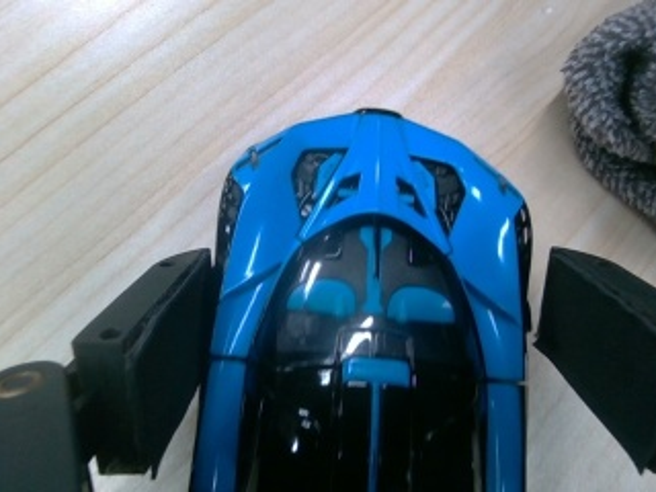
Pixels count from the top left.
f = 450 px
> Report the depth value at the spot at (154, 347). [inches]
The depth is 2.6 in.
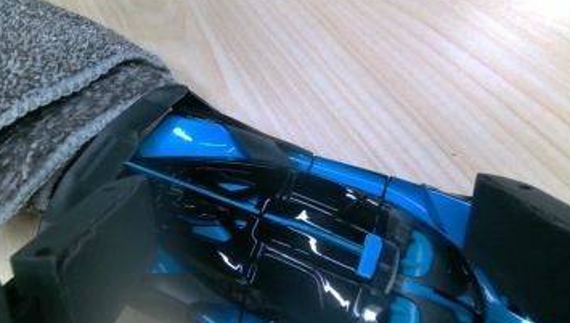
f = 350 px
> Report the depth value at the spot at (87, 47). [inches]
The depth is 4.3 in.
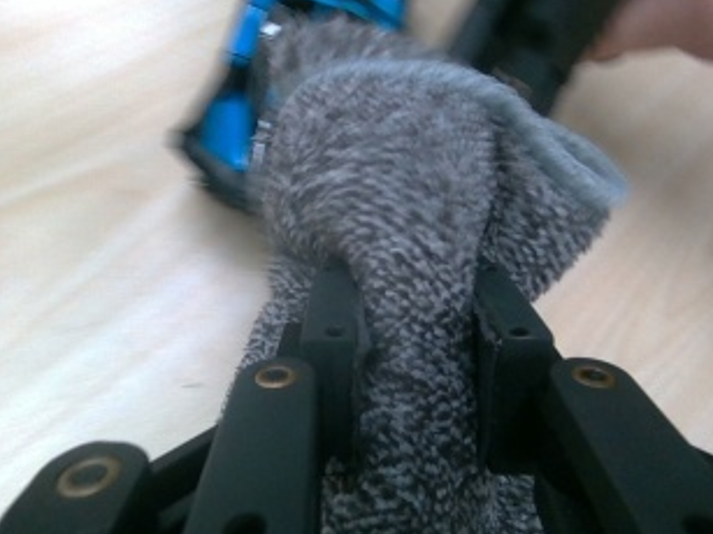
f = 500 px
> Report the depth value at the spot at (567, 198). [inches]
The depth is 3.5 in.
